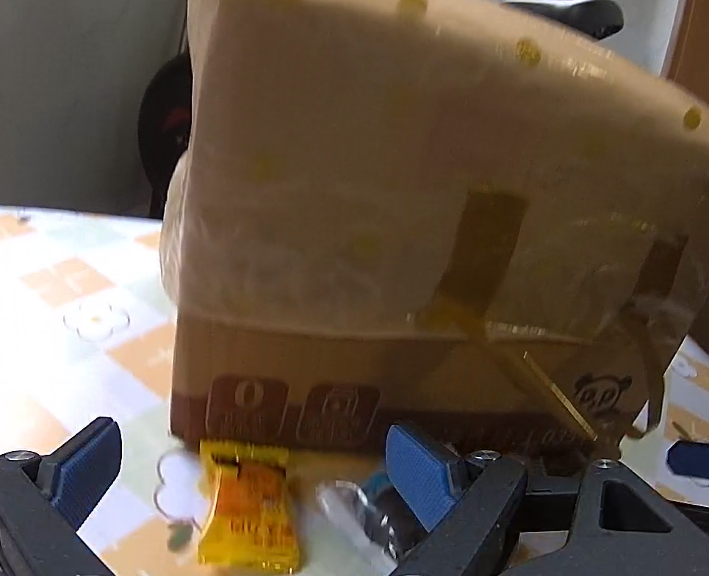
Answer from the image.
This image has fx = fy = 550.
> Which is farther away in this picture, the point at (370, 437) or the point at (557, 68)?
The point at (370, 437)
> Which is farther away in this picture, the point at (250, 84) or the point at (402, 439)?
The point at (250, 84)
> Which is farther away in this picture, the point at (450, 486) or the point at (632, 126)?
The point at (632, 126)
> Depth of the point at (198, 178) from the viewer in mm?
191 mm
